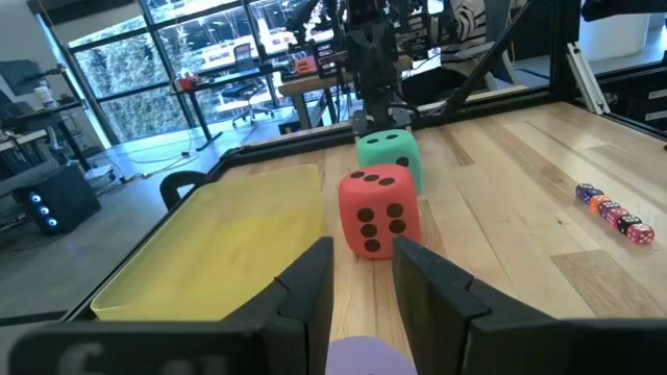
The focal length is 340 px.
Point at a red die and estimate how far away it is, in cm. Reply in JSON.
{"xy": [378, 207], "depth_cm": 33.4}
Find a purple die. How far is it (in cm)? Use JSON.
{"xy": [610, 204], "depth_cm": 33.5}
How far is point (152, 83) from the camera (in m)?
4.480
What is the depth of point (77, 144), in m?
4.079
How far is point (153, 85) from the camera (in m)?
4.486
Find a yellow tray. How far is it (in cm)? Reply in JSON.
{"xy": [244, 227], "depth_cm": 50.2}
